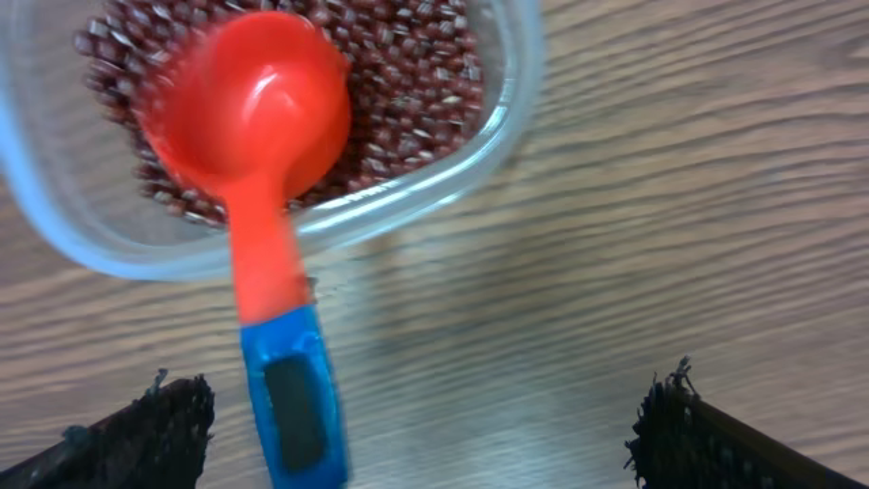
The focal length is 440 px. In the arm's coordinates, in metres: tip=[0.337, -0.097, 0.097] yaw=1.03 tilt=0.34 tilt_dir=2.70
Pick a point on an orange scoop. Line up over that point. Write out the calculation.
Orange scoop: at (242, 110)
Spot straight below the gripper: (440, 297)
Offset right in the picture ≈ -0.066 m
Offset up in the picture ≈ 0.073 m
Picture right, in the arm's axes = (cos(yaw), sin(yaw)) = (cos(1.03), sin(1.03)) = (0.515, 0.857)
Picture up, in the arm's axes = (-sin(yaw), cos(yaw)) = (-0.857, 0.515)
Move = offset right * picture right + offset up * picture up = -0.066 * (0.515, 0.857) + 0.073 * (-0.857, 0.515) = (-0.097, -0.019) m
Target = tip + move = (0.337, -0.097) + (-0.097, -0.019) = (0.240, -0.116) m
Length of the move = sqrt((-0.097)^2 + (-0.019)^2) = 0.099 m
Lined up to begin with (within 0.02 m)? 0.099 >= 0.02, so no
